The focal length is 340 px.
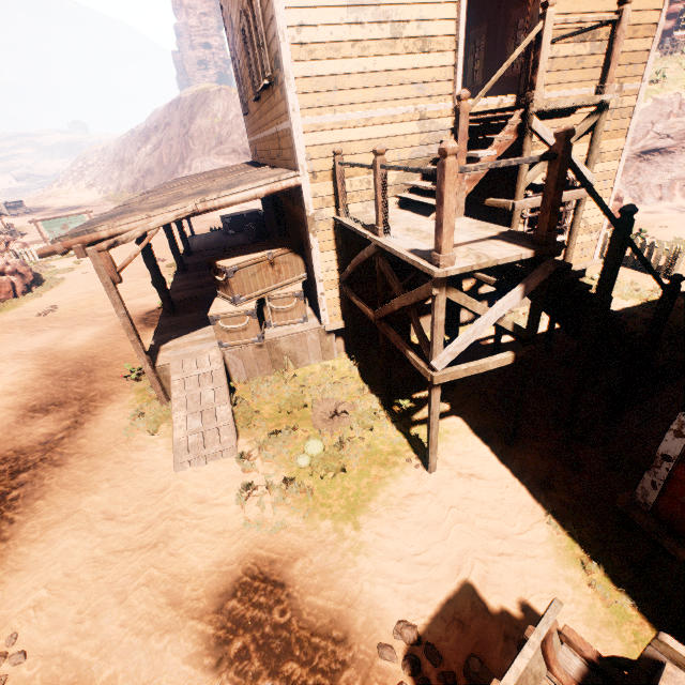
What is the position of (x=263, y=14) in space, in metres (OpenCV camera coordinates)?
(-1.39, -5.80, 6.05)

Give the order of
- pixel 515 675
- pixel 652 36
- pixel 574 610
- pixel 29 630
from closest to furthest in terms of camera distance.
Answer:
pixel 515 675, pixel 574 610, pixel 29 630, pixel 652 36

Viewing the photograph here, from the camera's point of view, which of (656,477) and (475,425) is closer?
(656,477)

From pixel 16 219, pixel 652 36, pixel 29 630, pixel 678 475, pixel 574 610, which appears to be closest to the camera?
pixel 678 475

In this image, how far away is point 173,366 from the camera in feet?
23.8

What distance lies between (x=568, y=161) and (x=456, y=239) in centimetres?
140

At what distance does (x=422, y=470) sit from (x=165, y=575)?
153 inches

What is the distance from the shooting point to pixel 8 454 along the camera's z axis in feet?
22.4

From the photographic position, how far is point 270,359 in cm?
796

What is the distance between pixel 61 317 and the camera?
12875mm

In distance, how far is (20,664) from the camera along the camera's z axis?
3.85 metres

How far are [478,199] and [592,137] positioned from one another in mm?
1918

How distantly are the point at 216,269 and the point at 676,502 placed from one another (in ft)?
25.6

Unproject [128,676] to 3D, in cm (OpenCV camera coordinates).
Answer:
(-229, 358, 367)

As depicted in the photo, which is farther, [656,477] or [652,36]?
[652,36]

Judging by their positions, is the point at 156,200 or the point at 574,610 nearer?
the point at 574,610

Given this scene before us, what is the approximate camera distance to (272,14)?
546 cm

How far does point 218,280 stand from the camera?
7.53m

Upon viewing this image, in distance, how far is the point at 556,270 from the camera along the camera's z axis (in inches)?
172

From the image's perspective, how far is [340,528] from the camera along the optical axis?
4.80m

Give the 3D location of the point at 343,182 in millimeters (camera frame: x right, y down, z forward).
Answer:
(10, -2975, 6367)

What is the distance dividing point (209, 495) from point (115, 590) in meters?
1.54

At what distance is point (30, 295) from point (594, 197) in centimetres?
2035
